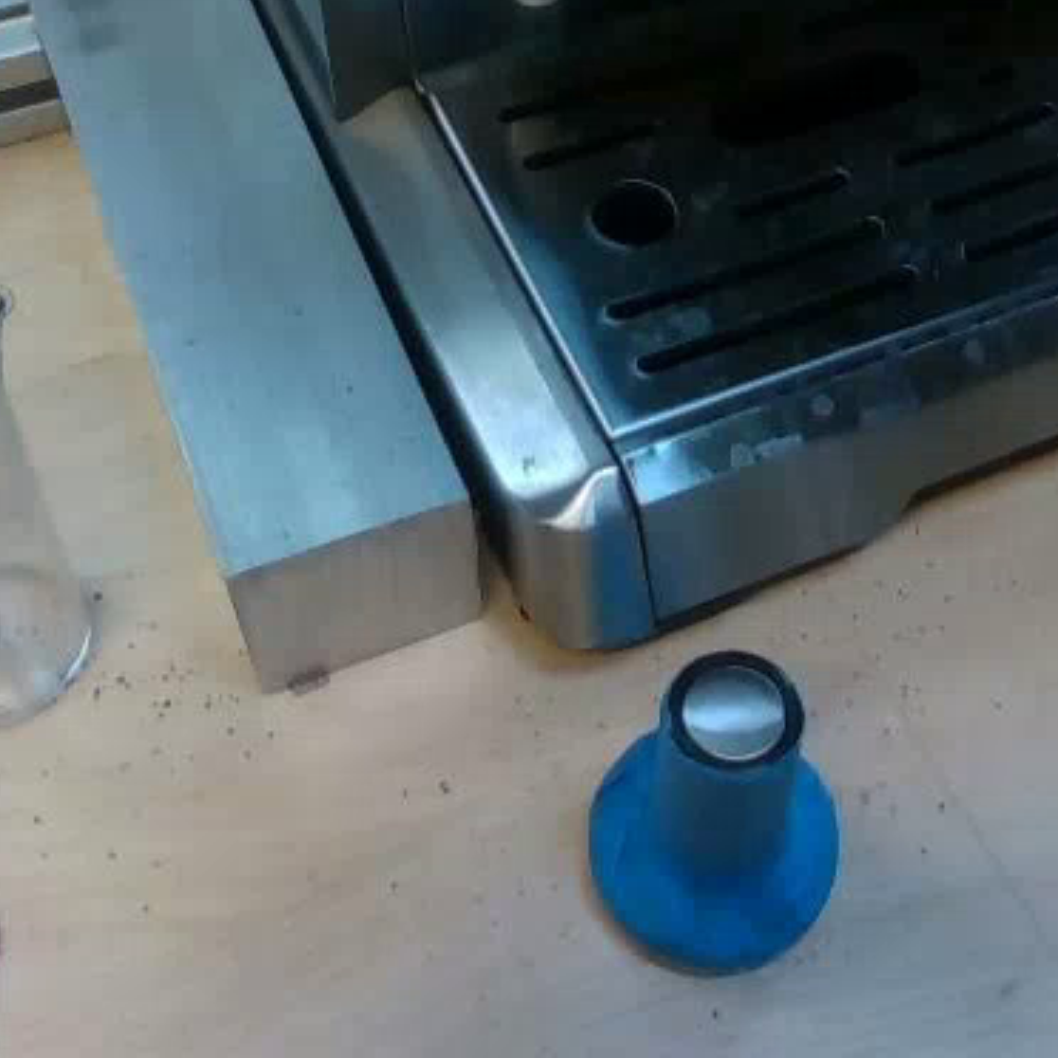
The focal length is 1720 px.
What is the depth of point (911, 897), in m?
0.35
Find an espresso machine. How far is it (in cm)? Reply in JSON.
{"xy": [547, 462], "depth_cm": 34.4}
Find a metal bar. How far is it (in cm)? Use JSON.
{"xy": [234, 263], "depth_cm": 37.5}
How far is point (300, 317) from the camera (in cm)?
36.6
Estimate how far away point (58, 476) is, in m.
0.40
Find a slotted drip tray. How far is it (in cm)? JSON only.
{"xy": [974, 177], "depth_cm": 39.1}
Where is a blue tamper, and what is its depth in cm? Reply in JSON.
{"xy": [712, 826], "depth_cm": 31.0}
